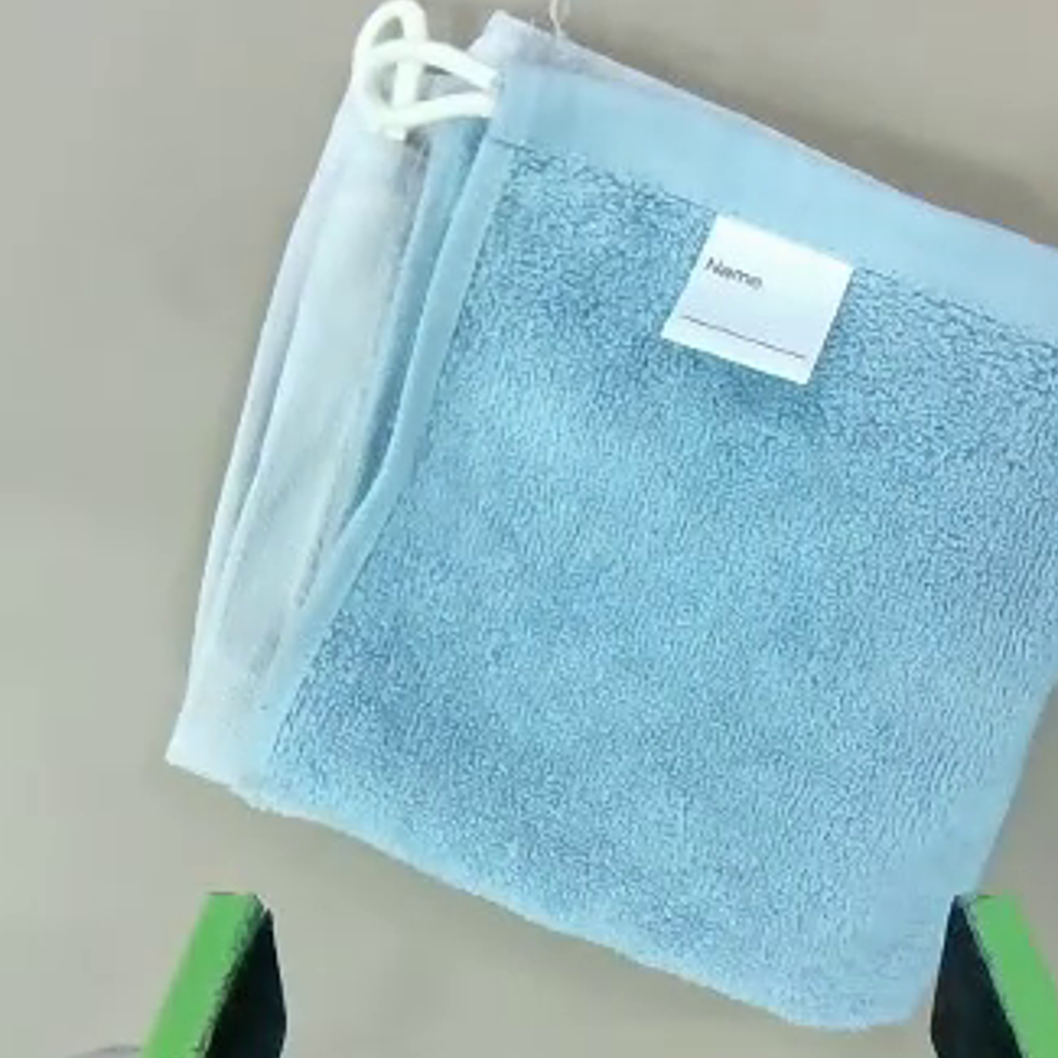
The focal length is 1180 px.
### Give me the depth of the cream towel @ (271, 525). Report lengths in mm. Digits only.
263

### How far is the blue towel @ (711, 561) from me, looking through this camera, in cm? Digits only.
25.5

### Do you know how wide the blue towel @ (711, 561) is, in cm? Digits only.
20.6

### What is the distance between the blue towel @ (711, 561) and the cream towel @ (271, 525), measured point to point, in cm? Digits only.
10.0

